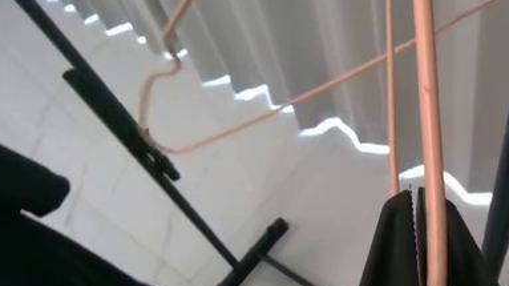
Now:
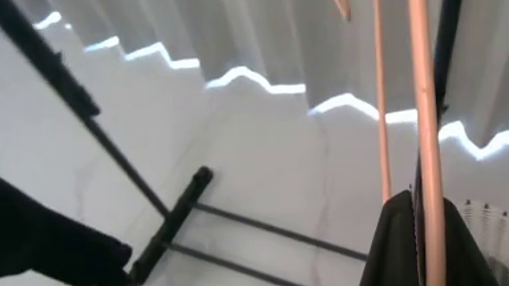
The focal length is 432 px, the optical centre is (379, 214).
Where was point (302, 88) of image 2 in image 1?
[388, 150]
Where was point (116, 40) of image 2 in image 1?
[228, 79]
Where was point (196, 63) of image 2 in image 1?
[291, 109]
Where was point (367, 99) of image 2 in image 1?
[454, 174]
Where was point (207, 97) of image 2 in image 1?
[299, 146]
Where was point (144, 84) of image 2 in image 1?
[246, 124]
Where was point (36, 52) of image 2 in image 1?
[122, 131]
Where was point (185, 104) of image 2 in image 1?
[277, 150]
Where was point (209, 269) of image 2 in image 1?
out of view
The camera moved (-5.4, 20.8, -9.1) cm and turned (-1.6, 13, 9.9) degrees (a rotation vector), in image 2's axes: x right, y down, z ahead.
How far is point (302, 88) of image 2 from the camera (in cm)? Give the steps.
In image 1: (388, 150)
Lens distortion: small
Without the rotation = (388, 150) rotated by (1.6, -13, -9.9) degrees = (276, 144)
Parallax in y = 144 − 88 = 56 px
Pixels from centre = 144 − 214 = -70 px
Depth = (focal length × move down − pixels from centre × move ahead) ÷ parallax = (432 × 20.8 − (-70) × (-9.1)) ÷ 56 = (8985.6 − 637) ÷ 56 = 8348.6 ÷ 56 = 149.1 cm
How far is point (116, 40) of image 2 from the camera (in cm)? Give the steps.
In image 1: (228, 79)
Lens distortion: small
Without the rotation = (228, 79) rotated by (1.6, -13, -9.9) degrees = (78, 89)
Parallax in y = 89 − 40 = 49 px
Pixels from centre = 89 − 214 = -125 px
Depth = (focal length × move down − pixels from centre × move ahead) ÷ parallax = (432 × 20.8 − (-125) × (-9.1)) ÷ 49 = (8985.6 − 1137.5) ÷ 49 = 7848.1 ÷ 49 = 160.2 cm
